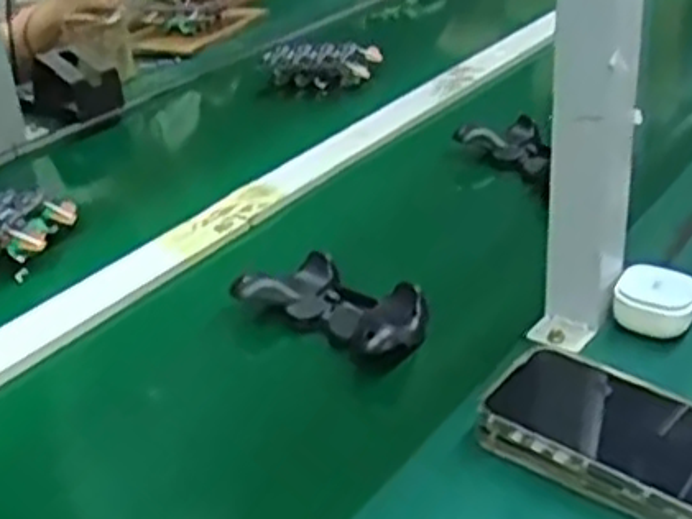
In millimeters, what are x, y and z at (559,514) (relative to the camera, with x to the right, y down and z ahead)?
(119, 143, 528)

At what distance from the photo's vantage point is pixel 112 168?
1333mm

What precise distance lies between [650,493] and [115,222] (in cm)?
98.9

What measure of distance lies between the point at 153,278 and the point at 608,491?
0.492 metres

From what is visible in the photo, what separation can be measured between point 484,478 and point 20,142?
2.478ft

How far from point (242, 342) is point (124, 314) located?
0.119 m

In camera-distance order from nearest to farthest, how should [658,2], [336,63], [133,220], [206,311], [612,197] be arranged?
[612,197] → [206,311] → [336,63] → [133,220] → [658,2]

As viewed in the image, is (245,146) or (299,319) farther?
(245,146)

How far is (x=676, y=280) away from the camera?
0.674 meters

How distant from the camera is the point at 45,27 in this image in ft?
4.484

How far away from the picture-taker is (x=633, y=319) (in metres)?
0.653

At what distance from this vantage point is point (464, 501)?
0.536 meters

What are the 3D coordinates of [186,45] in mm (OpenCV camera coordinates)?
(-243, -327, 1431)

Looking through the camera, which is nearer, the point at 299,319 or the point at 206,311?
the point at 299,319

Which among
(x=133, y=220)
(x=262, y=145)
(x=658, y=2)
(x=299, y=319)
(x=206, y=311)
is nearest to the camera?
(x=299, y=319)

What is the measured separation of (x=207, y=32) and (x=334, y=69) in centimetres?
33.6

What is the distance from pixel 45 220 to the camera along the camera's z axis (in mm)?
901

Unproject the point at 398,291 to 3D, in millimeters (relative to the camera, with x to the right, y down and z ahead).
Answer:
(40, 24, 719)

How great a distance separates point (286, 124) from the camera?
1548mm

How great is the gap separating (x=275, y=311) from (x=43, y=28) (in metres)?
0.834

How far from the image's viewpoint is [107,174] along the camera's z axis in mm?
1333

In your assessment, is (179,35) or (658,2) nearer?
(179,35)

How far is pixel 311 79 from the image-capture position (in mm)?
1241
